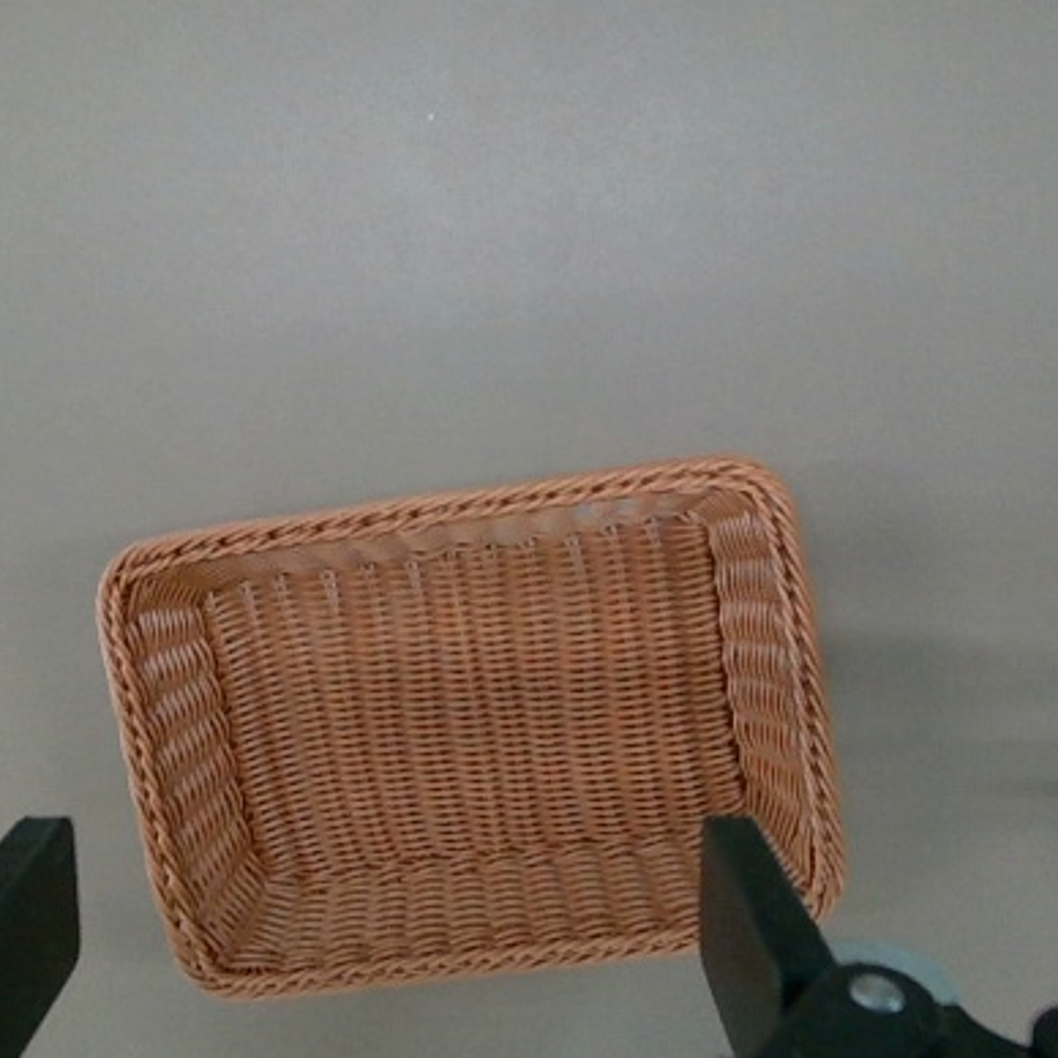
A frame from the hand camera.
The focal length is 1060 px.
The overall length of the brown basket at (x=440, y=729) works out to 34.1 centimetres.
